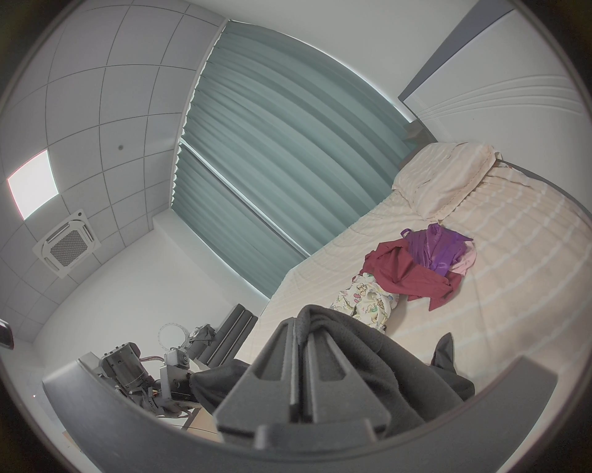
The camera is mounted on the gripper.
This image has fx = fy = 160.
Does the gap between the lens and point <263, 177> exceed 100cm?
yep
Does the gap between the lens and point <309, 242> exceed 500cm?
nope
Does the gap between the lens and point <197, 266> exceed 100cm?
yep
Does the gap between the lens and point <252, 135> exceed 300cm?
nope
